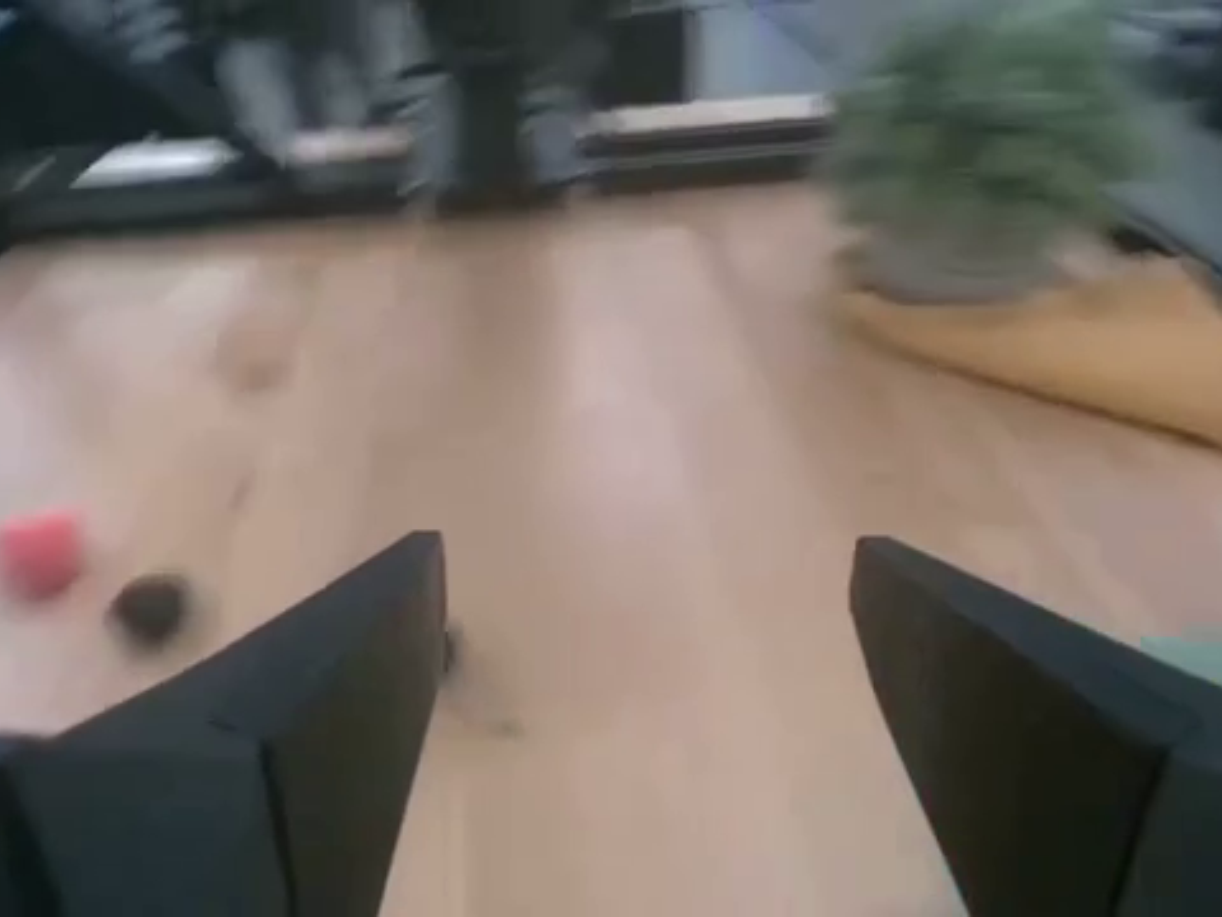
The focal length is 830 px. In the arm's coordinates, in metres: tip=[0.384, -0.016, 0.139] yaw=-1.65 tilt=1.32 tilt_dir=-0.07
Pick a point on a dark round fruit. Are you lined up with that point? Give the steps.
Dark round fruit: at (148, 610)
Going straight down, the gripper lands: below the picture
Error right in the picture ≈ -0.164 m
Error up in the picture ≈ 0.124 m
Picture right, in the arm's axes = (cos(yaw), sin(yaw)) = (cos(-1.65), sin(-1.65)) = (-0.079, -0.997)
Picture up, in the arm's axes = (-sin(yaw), cos(yaw)) = (0.997, -0.079)
Move = error right · picture right + error up · picture up = -0.164 · (-0.079, -0.997) + 0.124 · (0.997, -0.079) = (0.137, 0.154) m
Goal = tip + move = (0.384, -0.016) + (0.137, 0.154) = (0.521, 0.138) m
Distance to move = √(0.137² + 0.154²) = 0.206 m
Lined up (within 0.02 m)? 0.206 ≥ 0.02, so no
